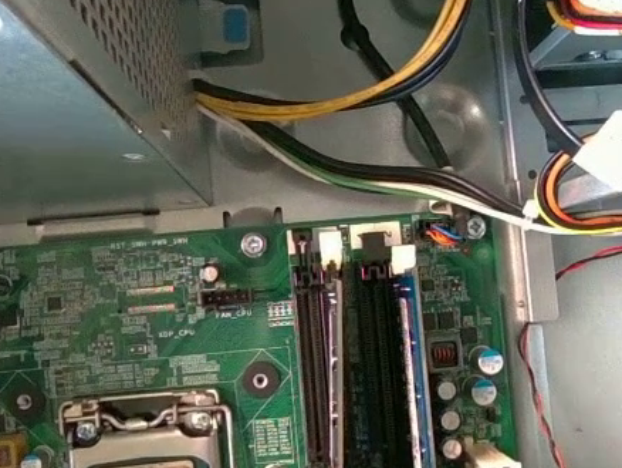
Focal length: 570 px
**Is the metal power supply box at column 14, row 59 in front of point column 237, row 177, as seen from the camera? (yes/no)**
Yes.

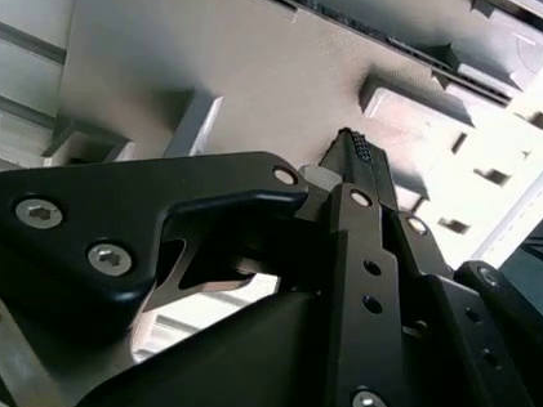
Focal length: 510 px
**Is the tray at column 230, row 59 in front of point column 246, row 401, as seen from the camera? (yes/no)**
No.

